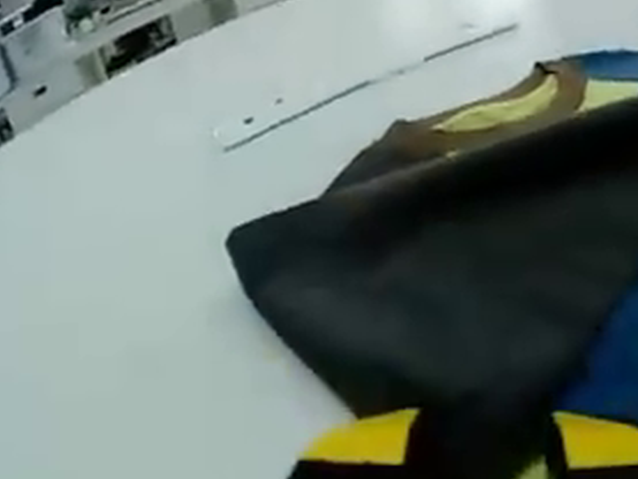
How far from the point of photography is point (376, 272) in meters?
0.191

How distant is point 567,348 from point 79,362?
0.225m

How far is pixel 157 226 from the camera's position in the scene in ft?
0.991

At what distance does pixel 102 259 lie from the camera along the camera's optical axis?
0.972 feet

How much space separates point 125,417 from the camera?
0.186 m

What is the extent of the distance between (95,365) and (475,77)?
309mm

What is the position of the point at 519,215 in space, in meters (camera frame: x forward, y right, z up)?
(0.185, 0.081, 0.010)

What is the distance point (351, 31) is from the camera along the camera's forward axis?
1.727 feet

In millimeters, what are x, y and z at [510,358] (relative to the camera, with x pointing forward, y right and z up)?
(135, 56, -36)

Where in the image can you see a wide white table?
(1, 365)

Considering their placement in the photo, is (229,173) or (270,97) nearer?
(229,173)

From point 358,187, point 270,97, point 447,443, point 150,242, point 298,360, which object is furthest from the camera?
point 270,97

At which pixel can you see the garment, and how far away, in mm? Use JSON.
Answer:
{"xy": [530, 226], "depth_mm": 179}

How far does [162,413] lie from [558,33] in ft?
1.348

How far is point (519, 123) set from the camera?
0.246 meters

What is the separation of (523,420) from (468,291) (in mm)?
56

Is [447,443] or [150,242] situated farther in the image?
[150,242]

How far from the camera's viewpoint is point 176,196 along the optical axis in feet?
1.071

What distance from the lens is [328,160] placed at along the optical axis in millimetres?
294
